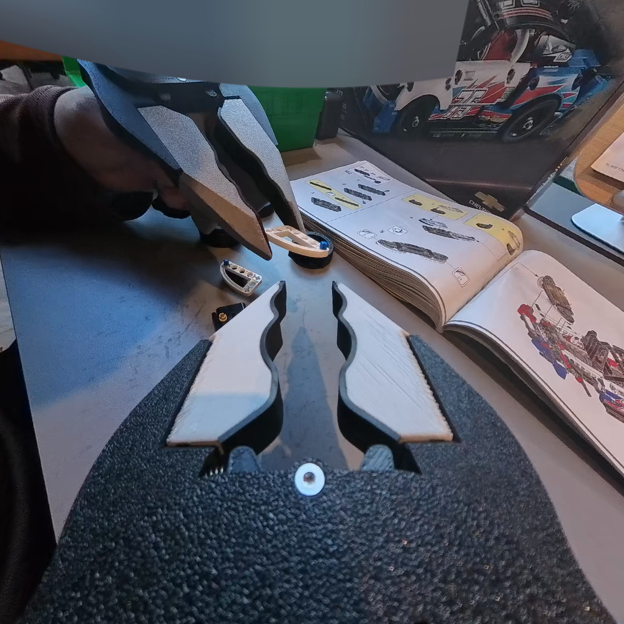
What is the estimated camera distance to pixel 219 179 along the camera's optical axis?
0.15m

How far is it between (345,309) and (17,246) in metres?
0.30

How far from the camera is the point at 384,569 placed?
0.134 ft

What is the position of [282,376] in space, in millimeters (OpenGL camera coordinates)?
(-21, -46, -188)

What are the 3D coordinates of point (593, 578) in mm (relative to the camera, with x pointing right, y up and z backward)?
(152, -143, -141)

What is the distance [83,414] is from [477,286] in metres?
0.32

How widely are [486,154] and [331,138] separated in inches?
10.08

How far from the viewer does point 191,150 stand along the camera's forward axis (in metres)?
0.15

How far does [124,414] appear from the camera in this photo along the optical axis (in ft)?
0.52

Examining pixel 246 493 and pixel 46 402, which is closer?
pixel 246 493

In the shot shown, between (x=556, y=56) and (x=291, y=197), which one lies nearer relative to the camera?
(x=291, y=197)

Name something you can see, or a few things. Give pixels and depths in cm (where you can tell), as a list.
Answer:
- small black tire (311, 261)
- grey table (101, 320): 19.5 cm
- gold stud (226, 314)
- open instruction booklet (415, 236): 27.1 cm
- box (489, 111): 31.6 cm

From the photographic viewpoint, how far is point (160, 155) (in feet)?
0.45

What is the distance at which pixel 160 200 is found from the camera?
241 mm

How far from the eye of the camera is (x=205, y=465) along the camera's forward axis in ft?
0.19

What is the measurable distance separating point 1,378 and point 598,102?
62.1 cm

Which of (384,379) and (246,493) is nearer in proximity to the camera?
(246,493)

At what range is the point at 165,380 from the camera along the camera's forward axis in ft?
0.26
